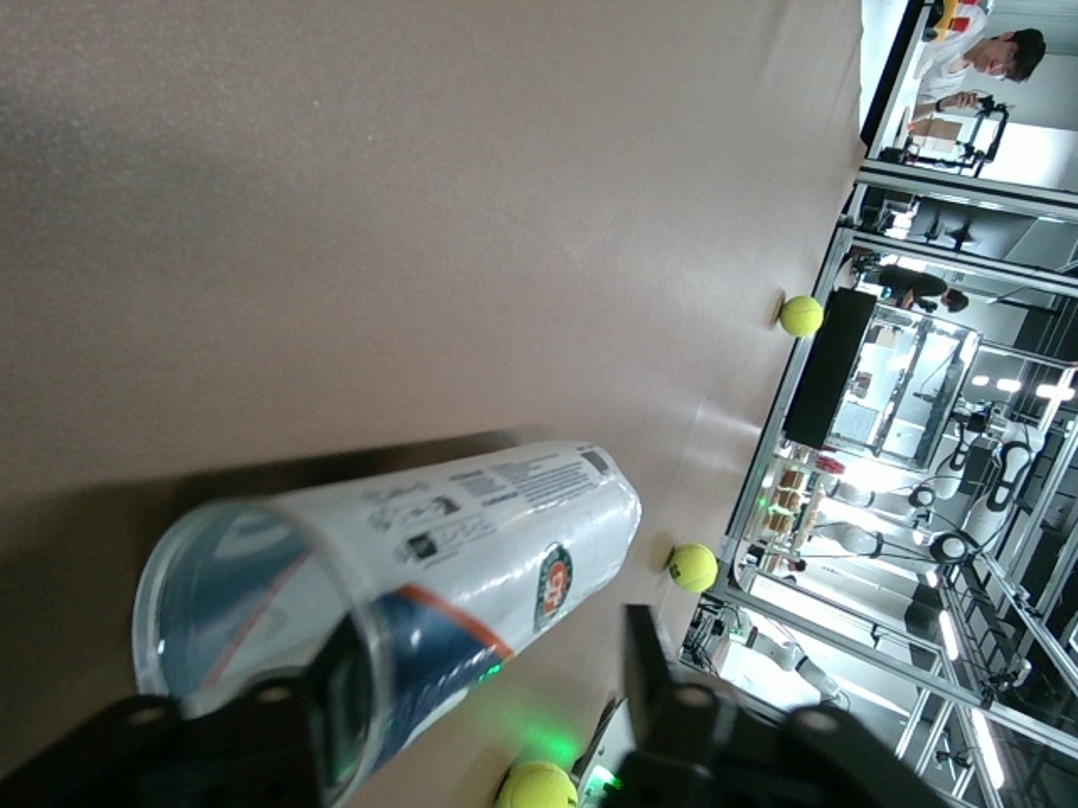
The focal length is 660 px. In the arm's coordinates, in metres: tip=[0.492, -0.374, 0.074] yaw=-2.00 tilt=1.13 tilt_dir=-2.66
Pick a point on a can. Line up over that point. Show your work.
Can: at (450, 563)
Where the gripper would land: (452, 630)
Error right in the picture: about 0.014 m
Error up in the picture: about 0.005 m
Picture right, in the arm's axes = (cos(yaw), sin(yaw)) = (cos(-2.00), sin(-2.00)) = (-0.416, -0.909)
Picture up, in the arm's axes = (-sin(yaw), cos(yaw)) = (0.909, -0.416)
Move = error right * picture right + error up * picture up = 0.014 * (-0.416, -0.909) + 0.005 * (0.909, -0.416) = (-0.001, -0.015) m
Target = tip + move = (0.492, -0.374) + (-0.001, -0.015) = (0.491, -0.389) m
Length of the move = sqrt((-0.001)^2 + (-0.015)^2) = 0.015 m
Lined up before the move (within 0.02 m)? 0.015 < 0.02, so yes
